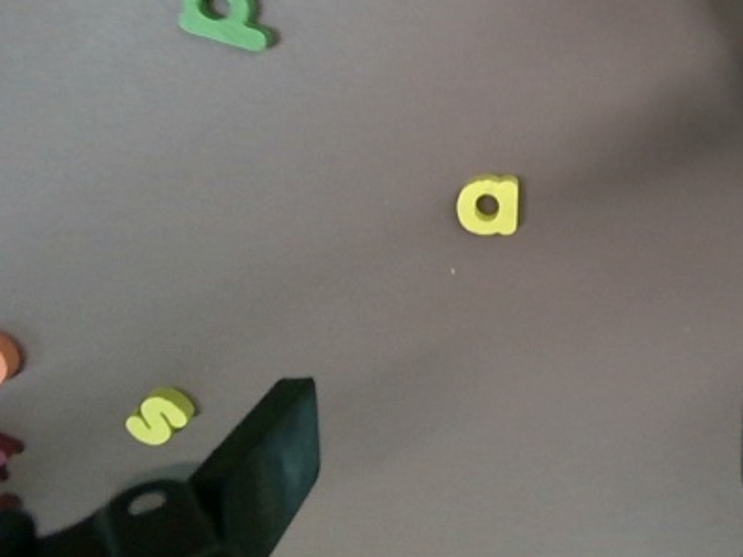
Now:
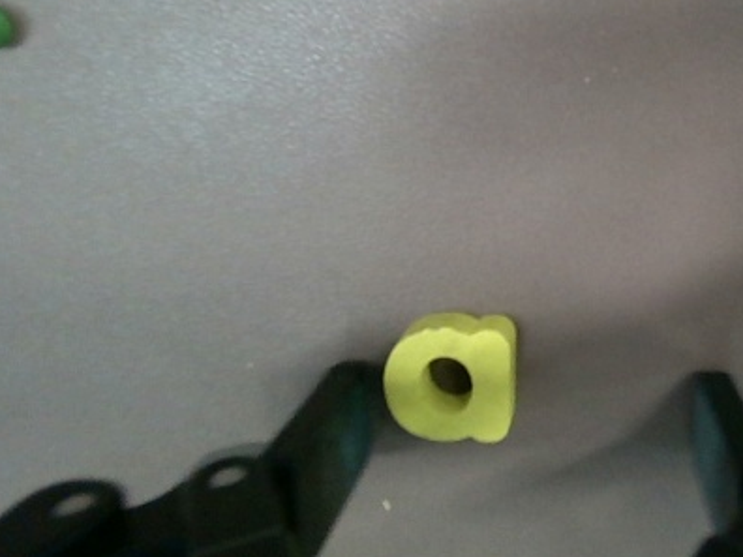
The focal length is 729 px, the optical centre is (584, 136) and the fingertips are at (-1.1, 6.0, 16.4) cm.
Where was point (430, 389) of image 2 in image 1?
[479, 210]
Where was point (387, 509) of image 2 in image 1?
[453, 273]
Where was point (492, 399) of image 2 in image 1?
[508, 213]
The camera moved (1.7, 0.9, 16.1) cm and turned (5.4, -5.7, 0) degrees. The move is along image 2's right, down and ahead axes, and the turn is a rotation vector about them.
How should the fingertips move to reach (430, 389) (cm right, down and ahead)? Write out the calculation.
Same point in image 1: (479, 210)
Lens distortion: small
With the camera's turn undone = (479, 210) rotated by (-5.4, 5.7, 0) degrees = (551, 279)
Disparity in x = 551 - 430 = 121 px
Pixels from centre = 551 - 584 = -33 px
Depth = (focal length * move right - pixels from centre * move ahead) / disparity = (729 * 1.7 - (-33) * 16.1) / 121 = (1239.3 - (-531.3)) / 121 = 1770.6 / 121 = 14.6 cm
Right of the camera = (x - centre x) * depth / focal length = (430 - 584) * 14.6 / 729 = -3.1 cm
Down from the camera = (y - centre y) * depth / focal length = (389 - 136) * 14.6 / 729 = 5.1 cm
Offset = (right, down, depth) - fingertips = (-3.1, 5.1, 14.6) - (-1.1, 6.0, 16.4) = (-2.0, -0.9, -1.8) cm
Between the fingers? maybe
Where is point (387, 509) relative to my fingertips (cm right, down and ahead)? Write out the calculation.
Same point in image 1: (453, 273)
Lens distortion: small
With the camera's turn undone = (453, 273) rotated by (-5.4, 5.7, 0) degrees = (525, 343)
Disparity in y = 343 - 509 = -166 px
Pixels from centre = 343 - 136 = 207 px
Depth = (focal length * move down - pixels from centre * move ahead) / disparity = (729 * 0.9 - 207 * 16.1) / (-166) = (656.1 - 3332.7) / (-166) = -2676.6 / (-166) = 16.1 cm
Right of the camera = (x - centre x) * depth / focal length = (387 - 584) * 16.1 / 729 = -4.4 cm
Down from the camera = (y - centre y) * depth / focal length = (509 - 136) * 16.1 / 729 = 8.2 cm
Offset = (right, down, depth) - fingertips = (-4.4, 8.2, 16.1) - (-1.1, 6.0, 16.4) = (-3.3, 2.2, -0.3) cm
Between the fingers? no
